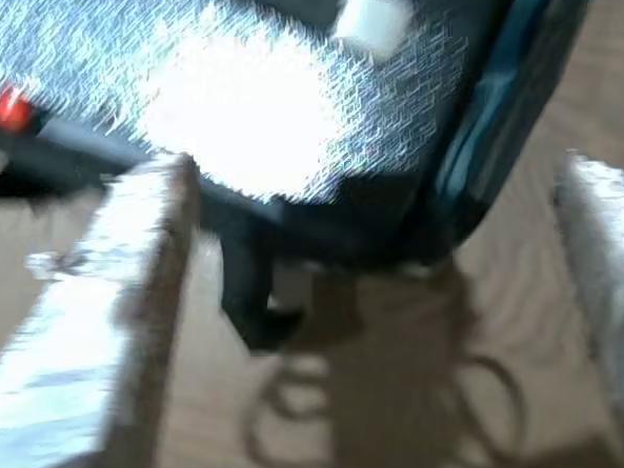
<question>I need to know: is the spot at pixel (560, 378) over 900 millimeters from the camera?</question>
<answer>no</answer>
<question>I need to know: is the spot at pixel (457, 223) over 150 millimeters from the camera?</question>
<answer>yes</answer>
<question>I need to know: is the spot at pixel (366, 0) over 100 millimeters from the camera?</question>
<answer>yes</answer>
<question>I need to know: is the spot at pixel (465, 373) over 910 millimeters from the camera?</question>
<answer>no</answer>
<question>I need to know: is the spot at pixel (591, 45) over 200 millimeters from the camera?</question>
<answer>yes</answer>
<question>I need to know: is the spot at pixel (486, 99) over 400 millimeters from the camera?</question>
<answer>no</answer>
